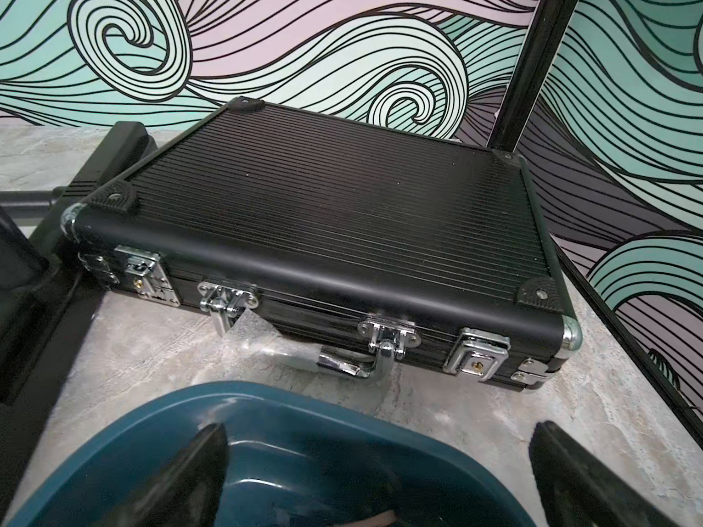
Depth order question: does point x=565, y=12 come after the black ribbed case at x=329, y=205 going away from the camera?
yes
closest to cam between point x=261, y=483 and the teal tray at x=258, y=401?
Closer: the teal tray at x=258, y=401
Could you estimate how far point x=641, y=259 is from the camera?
I'd estimate 28.7 centimeters.
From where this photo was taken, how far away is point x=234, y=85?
About 40.8 centimeters from the camera.
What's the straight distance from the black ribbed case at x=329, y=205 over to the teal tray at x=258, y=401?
About 12.6 centimeters.
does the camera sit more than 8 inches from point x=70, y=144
yes
